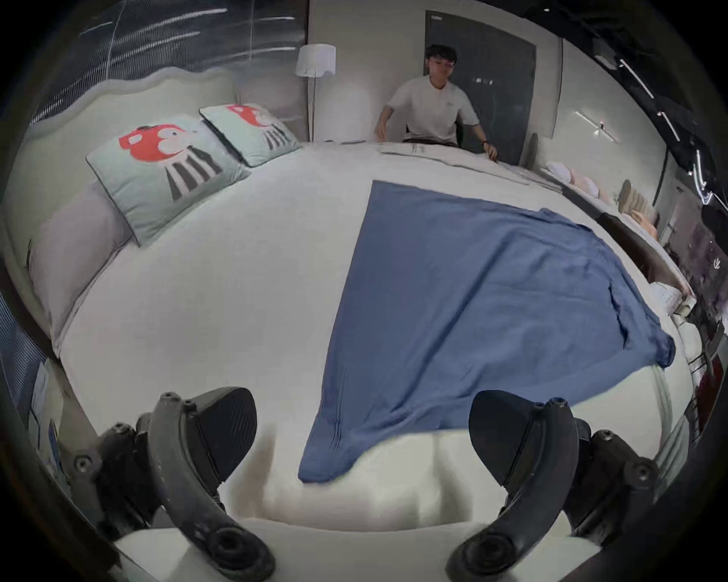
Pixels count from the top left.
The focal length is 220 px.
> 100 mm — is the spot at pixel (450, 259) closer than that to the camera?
no
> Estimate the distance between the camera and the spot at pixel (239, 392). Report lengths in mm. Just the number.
77
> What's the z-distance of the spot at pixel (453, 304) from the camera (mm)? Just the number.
203
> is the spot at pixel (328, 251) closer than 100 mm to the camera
no
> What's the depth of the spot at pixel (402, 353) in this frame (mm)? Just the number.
170
